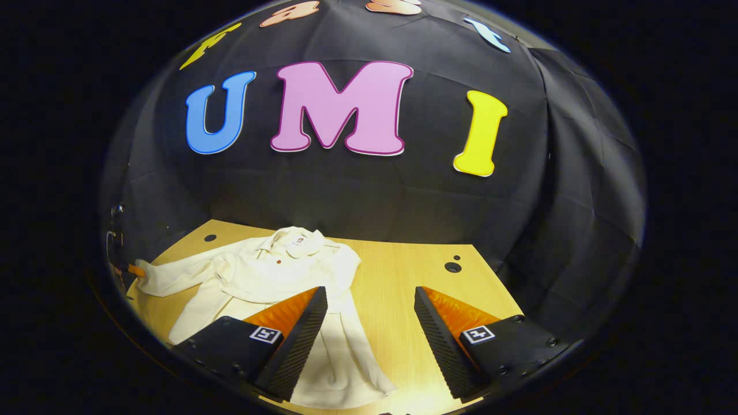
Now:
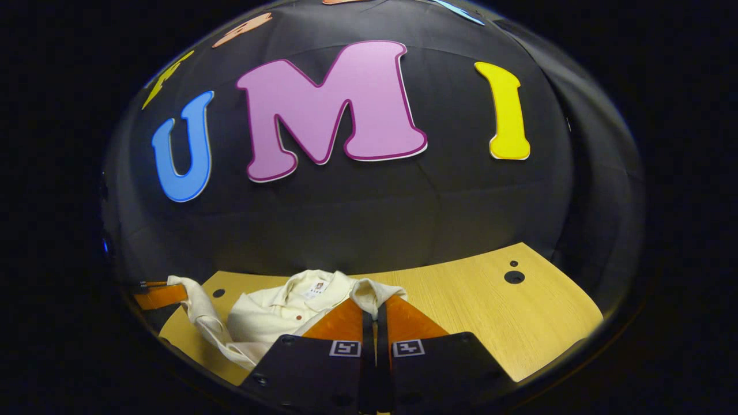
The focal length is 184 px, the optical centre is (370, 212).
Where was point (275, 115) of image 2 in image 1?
[303, 106]
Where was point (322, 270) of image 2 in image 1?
[304, 228]
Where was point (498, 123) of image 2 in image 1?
[467, 143]
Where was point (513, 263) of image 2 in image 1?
[456, 257]
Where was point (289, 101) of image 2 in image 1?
[315, 98]
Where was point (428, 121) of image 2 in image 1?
[409, 133]
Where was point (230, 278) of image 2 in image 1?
[222, 226]
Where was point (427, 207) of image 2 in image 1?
[394, 195]
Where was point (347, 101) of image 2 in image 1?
[355, 109]
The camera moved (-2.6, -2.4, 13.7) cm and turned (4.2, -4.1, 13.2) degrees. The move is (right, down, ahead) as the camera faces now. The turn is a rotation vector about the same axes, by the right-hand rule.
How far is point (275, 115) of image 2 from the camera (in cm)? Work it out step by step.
Same point in image 1: (303, 106)
Lens distortion: too large to triangulate
Estimated depth ≈ 26.8 cm
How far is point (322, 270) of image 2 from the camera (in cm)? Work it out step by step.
Same point in image 1: (304, 228)
Lens distortion: too large to triangulate
Estimated depth ≈ 45.8 cm
